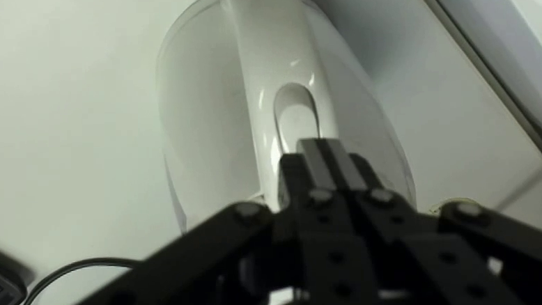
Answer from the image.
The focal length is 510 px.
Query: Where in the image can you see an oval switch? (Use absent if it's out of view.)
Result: column 297, row 122
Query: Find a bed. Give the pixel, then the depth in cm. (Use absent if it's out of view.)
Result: absent
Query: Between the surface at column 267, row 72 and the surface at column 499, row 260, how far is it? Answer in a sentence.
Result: The Euclidean distance from the surface at column 499, row 260 to the surface at column 267, row 72 measures 11.8 cm.
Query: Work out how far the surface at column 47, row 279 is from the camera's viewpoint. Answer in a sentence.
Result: The camera sees the surface at column 47, row 279 at a depth of 52.9 cm.
